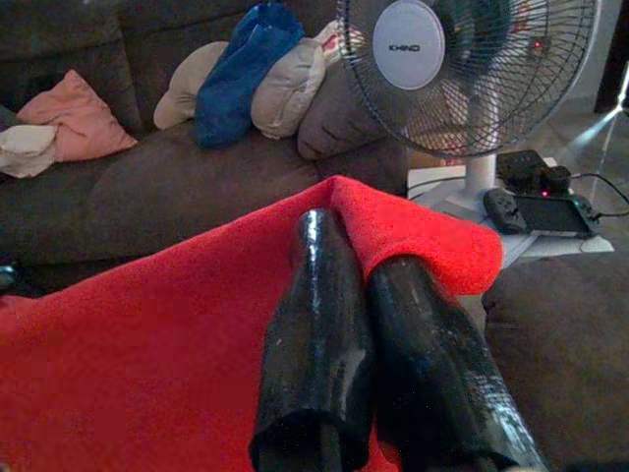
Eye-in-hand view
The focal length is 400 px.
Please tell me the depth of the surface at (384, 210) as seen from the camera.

3.2in, roughly.

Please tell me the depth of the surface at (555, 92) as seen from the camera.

17.2in, roughly.

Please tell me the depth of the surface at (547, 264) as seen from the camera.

15.7in, roughly.

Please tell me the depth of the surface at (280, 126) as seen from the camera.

39.1in, roughly.

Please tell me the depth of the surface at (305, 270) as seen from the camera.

2.6in, roughly.

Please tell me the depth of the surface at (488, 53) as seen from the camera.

19.1in, roughly.

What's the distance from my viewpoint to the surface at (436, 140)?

22.6in from the camera.

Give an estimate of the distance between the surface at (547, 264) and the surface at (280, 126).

Straight line: 29.0in.

